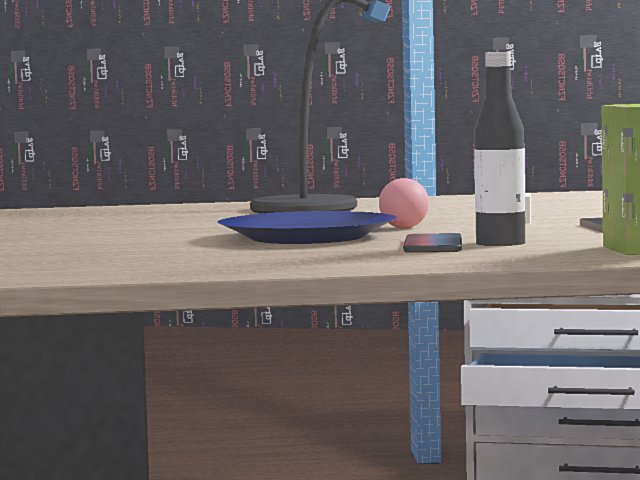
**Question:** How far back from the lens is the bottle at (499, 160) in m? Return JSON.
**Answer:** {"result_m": 2.11}

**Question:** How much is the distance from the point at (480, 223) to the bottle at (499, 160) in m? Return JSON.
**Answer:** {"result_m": 0.08}

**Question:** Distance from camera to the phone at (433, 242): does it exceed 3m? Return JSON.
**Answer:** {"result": false}

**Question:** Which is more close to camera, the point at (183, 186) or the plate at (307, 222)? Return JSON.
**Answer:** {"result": "plate at (307, 222)"}

